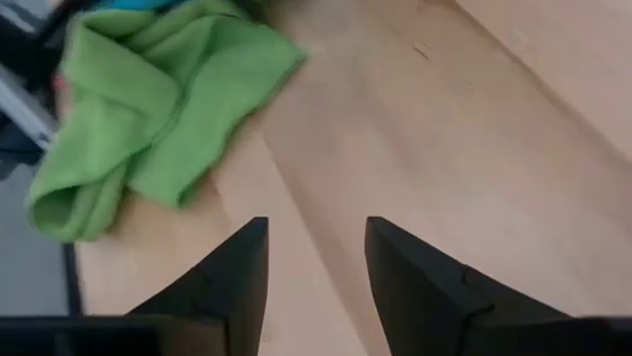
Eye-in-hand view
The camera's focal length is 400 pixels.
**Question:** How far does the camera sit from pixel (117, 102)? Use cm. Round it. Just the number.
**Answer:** 29

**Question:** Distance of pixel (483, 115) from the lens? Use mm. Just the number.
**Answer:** 200

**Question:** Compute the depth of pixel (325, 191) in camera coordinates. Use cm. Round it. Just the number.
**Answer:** 23

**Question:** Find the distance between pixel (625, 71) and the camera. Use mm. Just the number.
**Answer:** 178

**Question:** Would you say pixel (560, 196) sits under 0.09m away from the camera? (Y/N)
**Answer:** N

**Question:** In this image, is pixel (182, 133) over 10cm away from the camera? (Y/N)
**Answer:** Y

